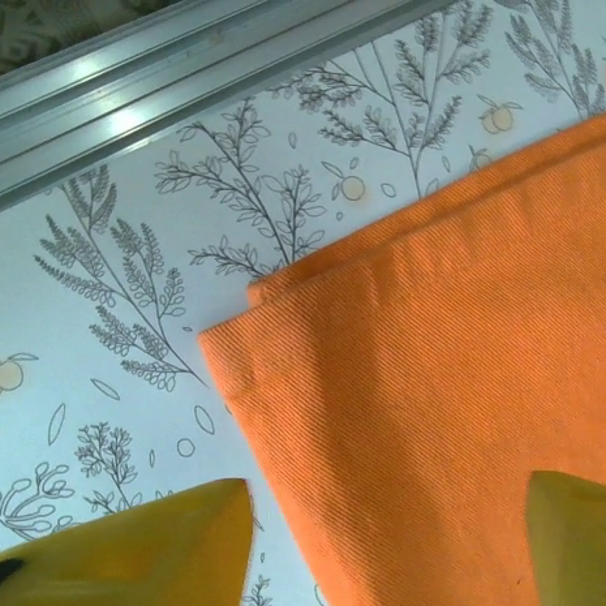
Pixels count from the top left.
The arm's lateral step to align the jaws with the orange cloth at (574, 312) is 8 cm right.
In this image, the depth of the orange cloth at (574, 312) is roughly 21 cm.
